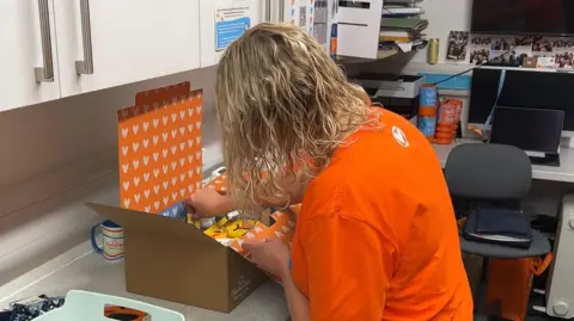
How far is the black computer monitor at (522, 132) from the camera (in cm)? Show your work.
Opposite edges: (492, 124), (561, 133)
Physical size ≈ 34.2 cm
Apparent size = √((561 - 492)² + (133 - 124)²) = 70 px
Focal length ≈ 620 px
Depth = focal length × physical size / apparent size = 620 × 34.2 / 70 = 302.9 cm
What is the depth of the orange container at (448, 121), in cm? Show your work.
Opposite edges: (451, 99), (445, 144)
Physical size ≈ 23.8 cm
Apparent size = √((451 - 445)² + (144 - 99)²) = 45 px
Depth = focal length × physical size / apparent size = 620 × 23.8 / 45 = 327.9 cm
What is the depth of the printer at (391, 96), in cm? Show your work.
Opposite edges: (350, 78), (423, 82)
Physical size ≈ 36.8 cm
Apparent size = √((423 - 350)² + (82 - 78)²) = 73 px
Depth = focal length × physical size / apparent size = 620 × 36.8 / 73 = 312.5 cm
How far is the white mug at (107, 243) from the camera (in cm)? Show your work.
Opposite edges: (109, 219), (109, 260)
Physical size ≈ 10.1 cm
Apparent size = 260 - 219 = 41 px
Depth = focal length × physical size / apparent size = 620 × 10.1 / 41 = 152.7 cm
